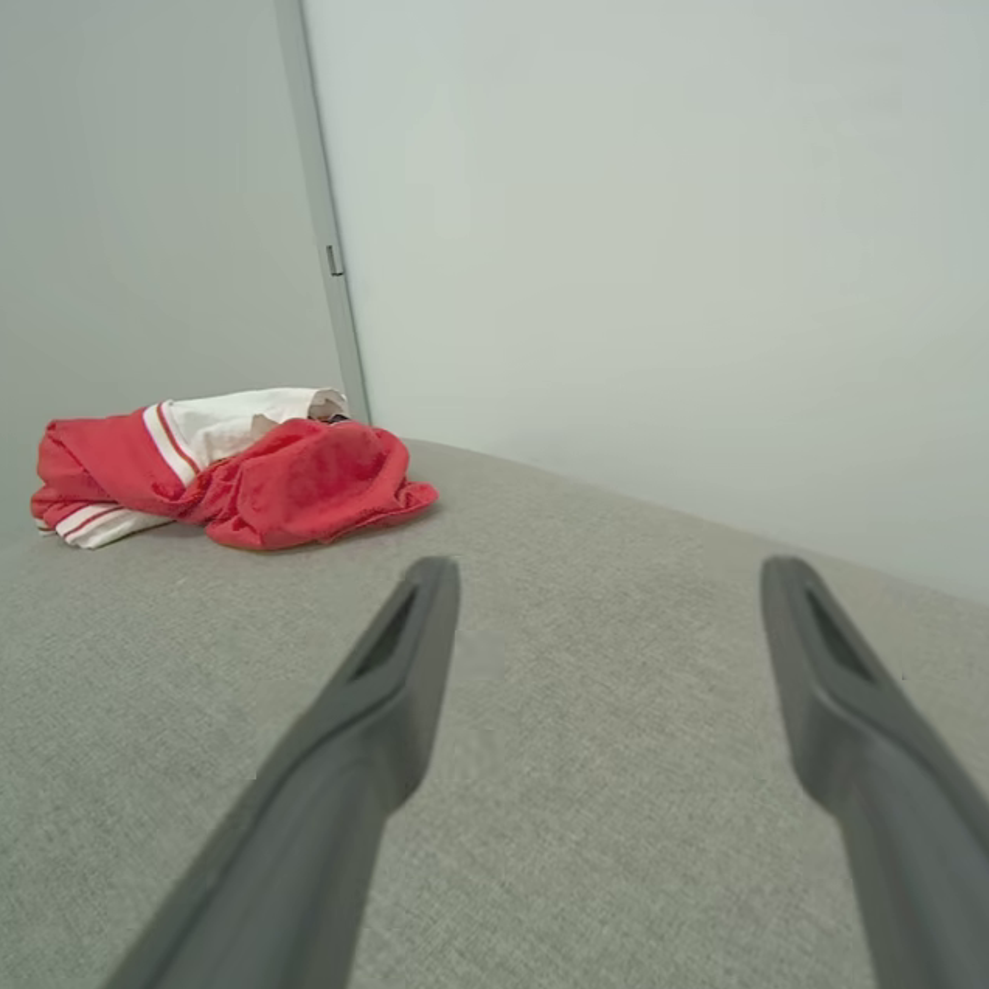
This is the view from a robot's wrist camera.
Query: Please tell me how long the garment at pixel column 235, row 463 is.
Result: 24.0 cm
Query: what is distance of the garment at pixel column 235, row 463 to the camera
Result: 46.4 cm
